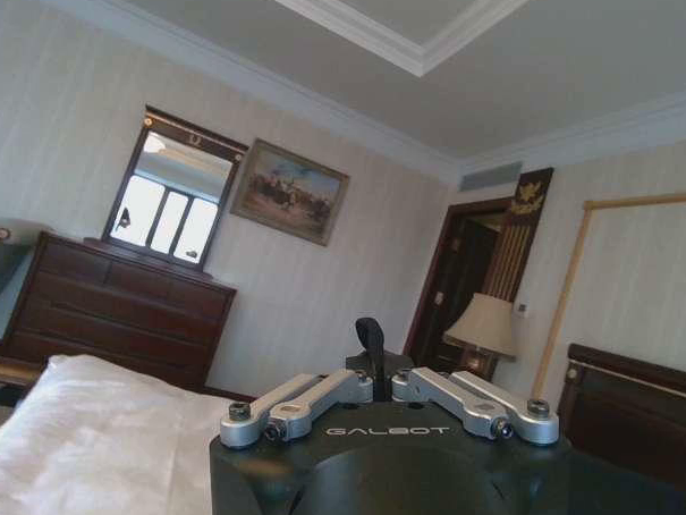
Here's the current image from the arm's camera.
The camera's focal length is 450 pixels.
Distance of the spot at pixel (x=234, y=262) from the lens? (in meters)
3.38 metres
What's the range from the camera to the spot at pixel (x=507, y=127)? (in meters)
3.05 metres
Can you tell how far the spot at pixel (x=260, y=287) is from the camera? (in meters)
3.45 metres
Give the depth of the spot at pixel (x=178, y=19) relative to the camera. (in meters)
3.02 metres
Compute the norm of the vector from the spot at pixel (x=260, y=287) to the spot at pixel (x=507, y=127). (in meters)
2.13 metres
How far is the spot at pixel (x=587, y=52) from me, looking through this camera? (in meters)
2.08 metres
